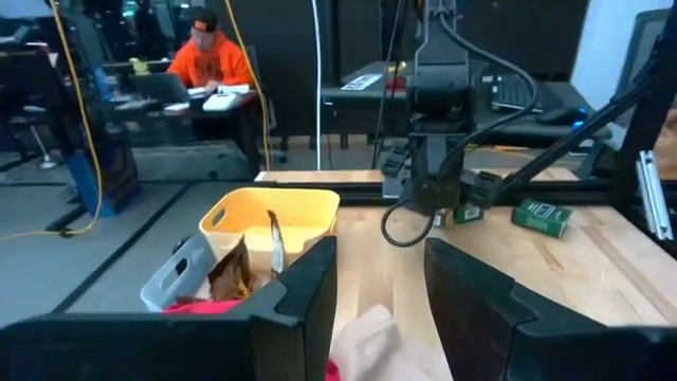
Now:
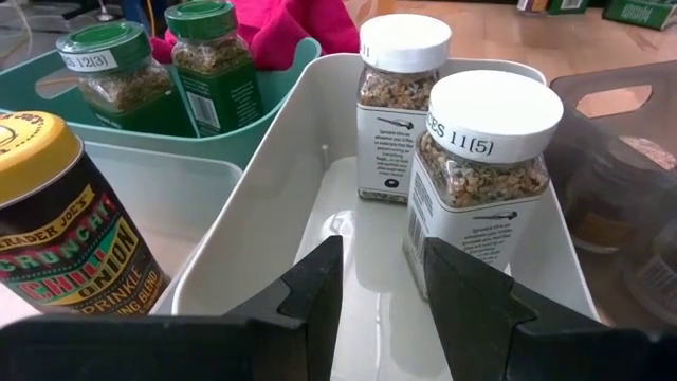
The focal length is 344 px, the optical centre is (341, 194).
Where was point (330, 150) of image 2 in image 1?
out of view
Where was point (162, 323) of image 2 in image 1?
on the gripper
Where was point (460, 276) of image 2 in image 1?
on the gripper
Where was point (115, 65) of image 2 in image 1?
out of view
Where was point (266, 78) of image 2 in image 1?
out of view
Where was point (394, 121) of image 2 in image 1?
out of view
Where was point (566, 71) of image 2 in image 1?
hidden
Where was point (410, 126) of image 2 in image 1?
out of view
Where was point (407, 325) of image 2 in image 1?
out of view
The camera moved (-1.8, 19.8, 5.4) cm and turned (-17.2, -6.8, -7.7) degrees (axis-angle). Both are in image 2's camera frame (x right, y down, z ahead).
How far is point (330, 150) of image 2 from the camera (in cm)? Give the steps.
Same point in image 1: out of view, so can't triangulate
Depth by eye ≈ 26.0 cm
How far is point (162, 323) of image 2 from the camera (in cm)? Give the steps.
Same point in image 1: it moves with the camera, so can't triangulate
Depth by eye ≈ 3.5 cm
